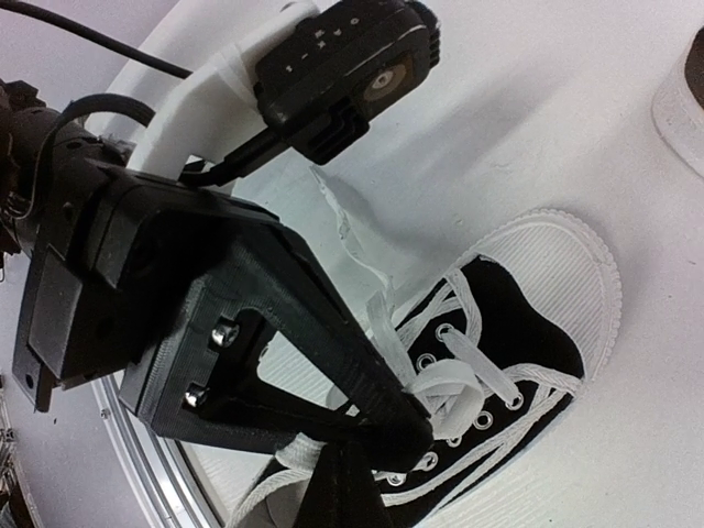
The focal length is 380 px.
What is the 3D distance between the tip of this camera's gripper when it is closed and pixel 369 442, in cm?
0.6

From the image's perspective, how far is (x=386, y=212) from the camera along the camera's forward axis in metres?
0.23

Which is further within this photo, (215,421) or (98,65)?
(98,65)

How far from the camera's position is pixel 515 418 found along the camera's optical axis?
0.14 m

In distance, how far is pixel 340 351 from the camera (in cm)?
9.0

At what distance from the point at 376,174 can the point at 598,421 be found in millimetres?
199

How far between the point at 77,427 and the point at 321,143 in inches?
17.75

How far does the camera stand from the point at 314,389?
235mm

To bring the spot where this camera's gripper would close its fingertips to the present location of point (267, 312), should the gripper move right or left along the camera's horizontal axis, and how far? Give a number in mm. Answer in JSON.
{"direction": "left", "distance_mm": 20}

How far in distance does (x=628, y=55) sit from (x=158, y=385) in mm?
300

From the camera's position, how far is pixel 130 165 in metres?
0.09

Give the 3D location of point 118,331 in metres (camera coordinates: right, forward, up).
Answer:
(-0.053, 0.077, -0.016)

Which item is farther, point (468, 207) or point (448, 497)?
point (468, 207)

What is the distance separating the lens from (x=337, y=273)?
0.786 feet

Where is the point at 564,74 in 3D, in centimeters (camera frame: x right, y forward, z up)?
(14.0, 19.1, 12.1)

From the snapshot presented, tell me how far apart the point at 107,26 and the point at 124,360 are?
0.56 meters

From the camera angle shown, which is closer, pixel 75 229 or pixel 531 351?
pixel 75 229

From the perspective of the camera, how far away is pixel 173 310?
0.09 meters

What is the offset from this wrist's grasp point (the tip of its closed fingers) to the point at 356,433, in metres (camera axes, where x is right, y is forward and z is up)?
(0.001, 0.007, 0.003)

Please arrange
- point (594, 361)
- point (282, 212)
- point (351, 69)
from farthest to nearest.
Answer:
point (282, 212)
point (594, 361)
point (351, 69)

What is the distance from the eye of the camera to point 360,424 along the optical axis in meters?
0.11

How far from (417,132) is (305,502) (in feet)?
0.72

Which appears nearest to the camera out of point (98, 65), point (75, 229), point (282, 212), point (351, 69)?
point (75, 229)

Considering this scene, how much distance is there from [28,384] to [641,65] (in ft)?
1.08

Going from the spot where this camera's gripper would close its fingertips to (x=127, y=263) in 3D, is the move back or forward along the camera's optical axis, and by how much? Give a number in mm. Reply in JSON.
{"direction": "back", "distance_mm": 31}

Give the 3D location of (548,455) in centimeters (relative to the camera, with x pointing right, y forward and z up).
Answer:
(11.1, 16.7, -10.4)

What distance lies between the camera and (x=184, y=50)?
373 mm
